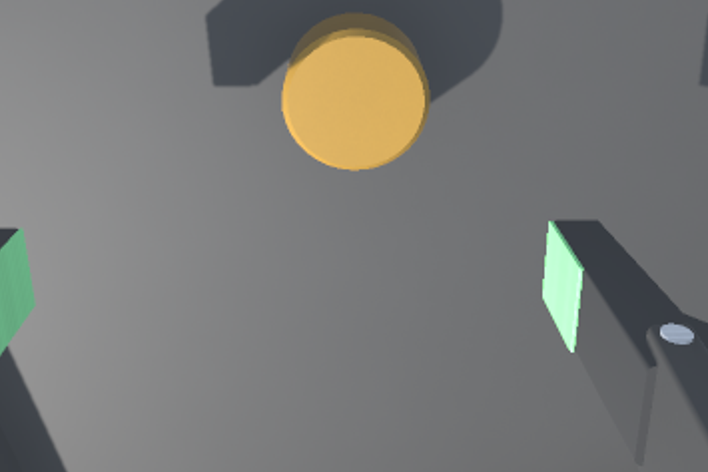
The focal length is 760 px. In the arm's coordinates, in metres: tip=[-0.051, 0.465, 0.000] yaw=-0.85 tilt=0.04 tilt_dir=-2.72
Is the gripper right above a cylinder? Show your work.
Cylinder: pixel (355, 92)
Going straight down, the gripper lands at: (299, 176)
Error right in the picture ~ 0.014 m
Error up in the picture ~ 0.029 m
Picture right, in the arm's axes = (cos(yaw), sin(yaw)) = (cos(-0.85), sin(-0.85)) = (0.660, -0.751)
Picture up, in the arm's axes = (-sin(yaw), cos(yaw)) = (0.751, 0.660)
Move = error right * picture right + error up * picture up = 0.014 * (0.660, -0.751) + 0.029 * (0.751, 0.660) = (0.031, 0.009) m
New position = tip + move = (-0.051, 0.465) + (0.031, 0.009) = (-0.020, 0.474) m
Length of the move = sqrt(0.031**2 + 0.009**2) = 0.032 m
Lined up (within 0.02 m)? 0.032 >= 0.02, so no
